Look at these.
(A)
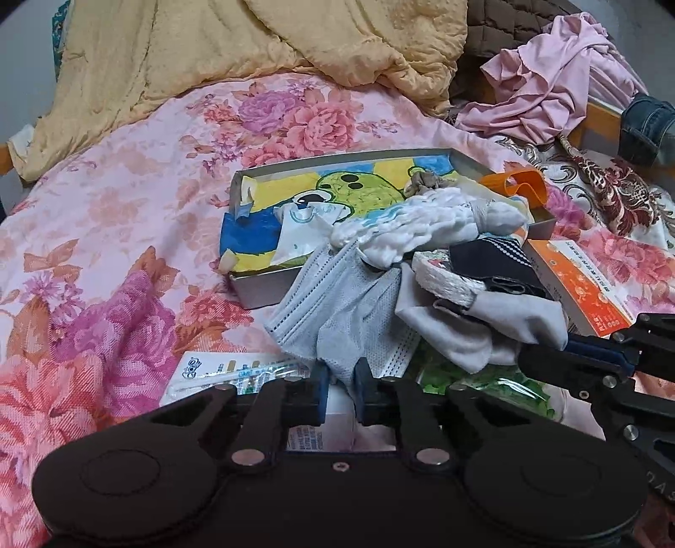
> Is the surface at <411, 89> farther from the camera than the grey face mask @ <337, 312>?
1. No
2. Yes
2.
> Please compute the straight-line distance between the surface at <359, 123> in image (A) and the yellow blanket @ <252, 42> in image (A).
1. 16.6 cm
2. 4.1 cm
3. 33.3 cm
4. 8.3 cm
3.
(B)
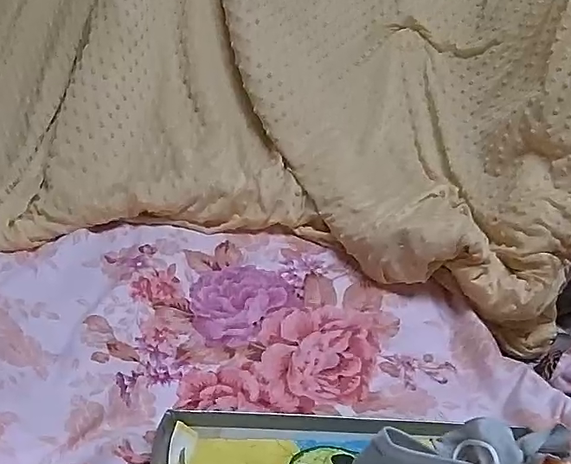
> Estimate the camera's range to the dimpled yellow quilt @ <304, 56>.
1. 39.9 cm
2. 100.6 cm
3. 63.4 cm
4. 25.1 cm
2.
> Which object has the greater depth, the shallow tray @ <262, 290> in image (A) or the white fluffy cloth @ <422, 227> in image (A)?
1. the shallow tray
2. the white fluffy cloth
1.
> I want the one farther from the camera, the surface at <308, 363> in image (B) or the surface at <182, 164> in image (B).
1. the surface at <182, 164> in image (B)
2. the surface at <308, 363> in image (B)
1.
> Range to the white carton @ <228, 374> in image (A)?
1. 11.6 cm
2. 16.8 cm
2.
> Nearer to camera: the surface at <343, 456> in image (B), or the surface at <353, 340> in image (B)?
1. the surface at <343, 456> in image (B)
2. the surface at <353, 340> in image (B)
1.
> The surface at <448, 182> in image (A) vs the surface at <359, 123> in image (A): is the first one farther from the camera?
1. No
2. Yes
1.
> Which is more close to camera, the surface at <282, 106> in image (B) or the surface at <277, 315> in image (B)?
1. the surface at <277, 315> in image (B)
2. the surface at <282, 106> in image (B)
1.
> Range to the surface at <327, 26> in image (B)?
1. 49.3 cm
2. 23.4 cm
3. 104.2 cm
3.
